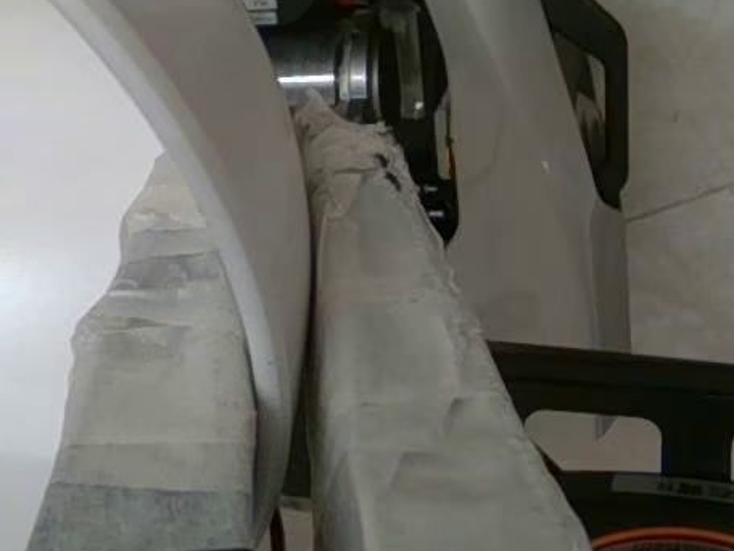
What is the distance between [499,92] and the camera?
91.3 cm

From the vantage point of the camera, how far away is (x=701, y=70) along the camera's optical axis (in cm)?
111.4

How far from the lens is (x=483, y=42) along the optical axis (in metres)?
0.898

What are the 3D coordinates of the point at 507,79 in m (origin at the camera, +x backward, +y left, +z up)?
(-0.905, -0.115, 0.167)

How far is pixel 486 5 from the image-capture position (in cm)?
88.6

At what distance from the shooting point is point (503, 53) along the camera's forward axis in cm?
90.1

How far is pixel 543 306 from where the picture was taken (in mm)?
979

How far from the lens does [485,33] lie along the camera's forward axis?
2.933ft

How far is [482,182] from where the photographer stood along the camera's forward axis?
3.119 ft

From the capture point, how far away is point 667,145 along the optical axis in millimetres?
1161
